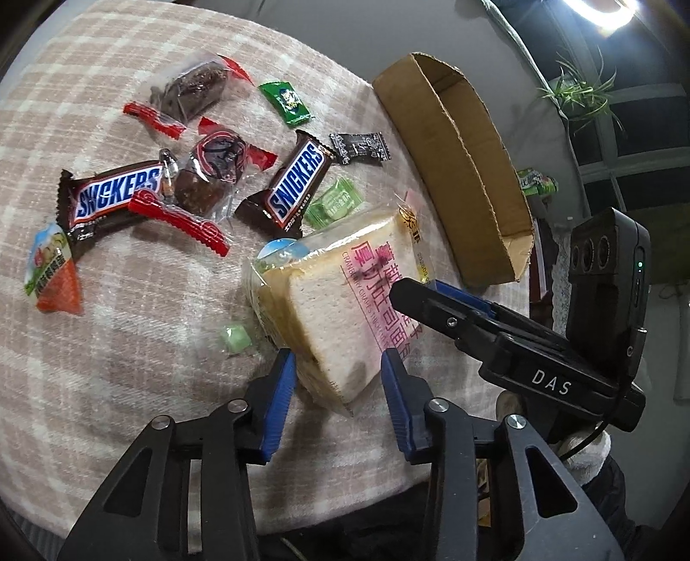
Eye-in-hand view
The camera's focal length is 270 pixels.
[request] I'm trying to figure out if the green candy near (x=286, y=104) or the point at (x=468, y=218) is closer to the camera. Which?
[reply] The green candy near (x=286, y=104)
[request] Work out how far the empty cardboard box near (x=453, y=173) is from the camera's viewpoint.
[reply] About 0.209 m
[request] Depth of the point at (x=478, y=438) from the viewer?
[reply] About 0.064 m
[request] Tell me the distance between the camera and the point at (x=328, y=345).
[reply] About 0.120 m
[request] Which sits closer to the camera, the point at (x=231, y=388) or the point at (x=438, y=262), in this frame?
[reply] The point at (x=231, y=388)
